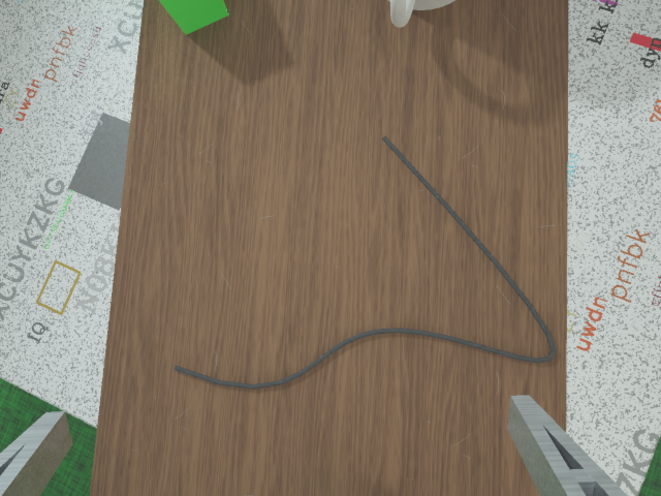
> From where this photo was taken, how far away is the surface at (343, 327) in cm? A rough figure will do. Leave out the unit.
36
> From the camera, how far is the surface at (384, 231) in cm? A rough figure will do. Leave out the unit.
36
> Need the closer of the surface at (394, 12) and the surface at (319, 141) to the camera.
surface at (394, 12)
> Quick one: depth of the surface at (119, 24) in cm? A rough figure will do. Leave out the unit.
41
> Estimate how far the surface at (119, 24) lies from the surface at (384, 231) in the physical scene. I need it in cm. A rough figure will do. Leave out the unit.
27
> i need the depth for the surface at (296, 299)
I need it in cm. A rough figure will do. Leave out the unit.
37
